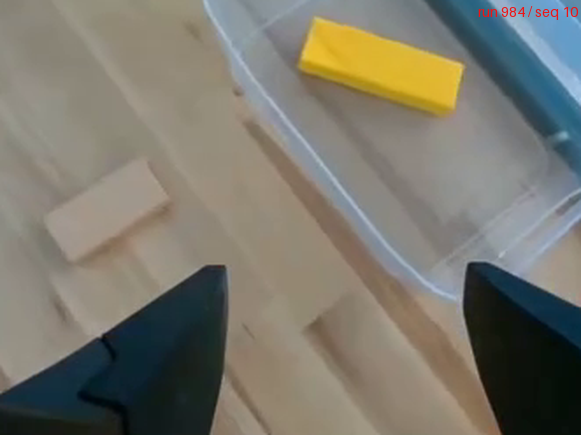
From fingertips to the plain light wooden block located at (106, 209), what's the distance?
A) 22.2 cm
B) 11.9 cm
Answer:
A
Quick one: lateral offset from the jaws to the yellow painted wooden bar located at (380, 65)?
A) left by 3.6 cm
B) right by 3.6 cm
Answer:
B
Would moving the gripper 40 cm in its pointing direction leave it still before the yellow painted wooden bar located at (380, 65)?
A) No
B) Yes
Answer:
A
